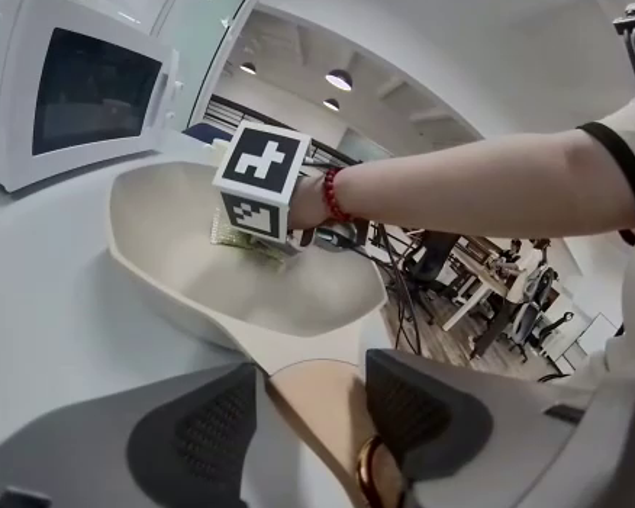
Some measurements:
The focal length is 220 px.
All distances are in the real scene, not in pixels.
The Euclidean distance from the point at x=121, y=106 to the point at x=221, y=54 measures 2294 mm.
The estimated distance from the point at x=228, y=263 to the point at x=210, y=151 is 343 mm.
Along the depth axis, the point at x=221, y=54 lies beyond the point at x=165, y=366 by 1471 mm.
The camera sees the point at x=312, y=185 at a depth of 220 mm.
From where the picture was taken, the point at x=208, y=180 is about 289 mm away.
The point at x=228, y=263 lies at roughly 288 mm from the camera.
